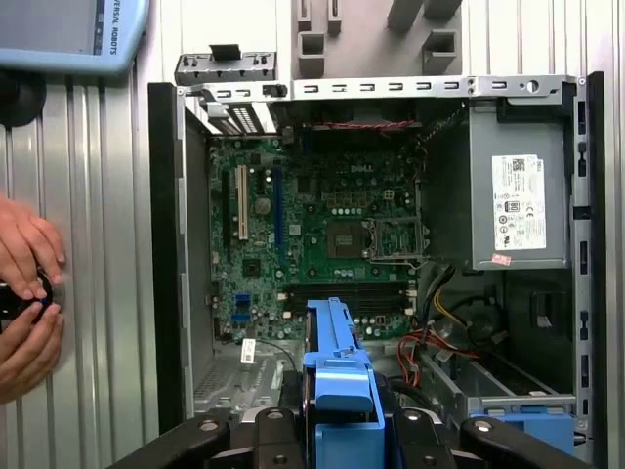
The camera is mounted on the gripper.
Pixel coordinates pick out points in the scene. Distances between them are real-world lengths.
the spot at pixel (476, 89) → the spot at pixel (54, 389) length	0.578 m.
d(the spot at pixel (461, 273), the spot at pixel (459, 453))	0.392 m.
deeper of the spot at pixel (54, 389) and the spot at pixel (438, 99)	The spot at pixel (54, 389).
range the spot at pixel (263, 360) to the spot at pixel (397, 211)	0.235 m.
range to the spot at pixel (461, 273)	0.466 m.
